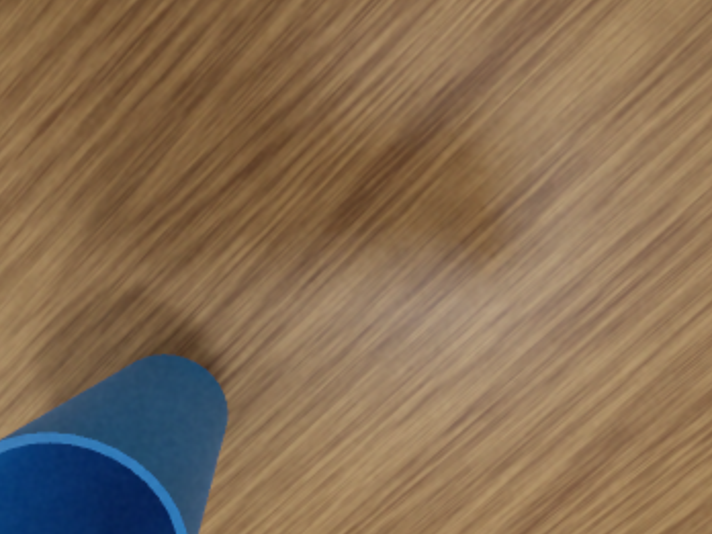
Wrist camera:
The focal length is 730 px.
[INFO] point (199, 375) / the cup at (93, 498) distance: 0.06 m
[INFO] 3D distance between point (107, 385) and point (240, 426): 0.07 m
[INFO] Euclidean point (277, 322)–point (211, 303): 0.03 m
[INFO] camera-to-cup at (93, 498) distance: 0.28 m
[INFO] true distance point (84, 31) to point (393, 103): 0.12 m
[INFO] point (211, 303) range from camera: 0.31 m
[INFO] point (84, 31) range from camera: 0.29 m
